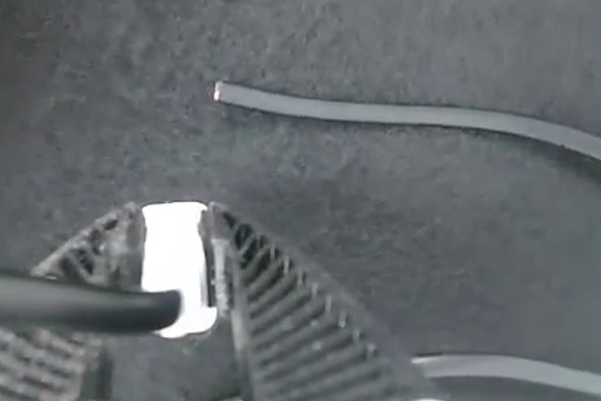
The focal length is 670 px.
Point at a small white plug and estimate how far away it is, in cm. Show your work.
Location: (172, 266)
Opposite edges: (141, 273), (206, 267)
Apparent size = √((206 − 141)² + (273 − 267)²) = 65 px
Real size ≈ 1.1 cm
Depth = focal length × real size / apparent size = 670 × 1.1 / 65 = 11.3 cm
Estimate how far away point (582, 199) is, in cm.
16.9
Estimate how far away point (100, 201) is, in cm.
16.0
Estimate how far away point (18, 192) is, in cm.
15.9
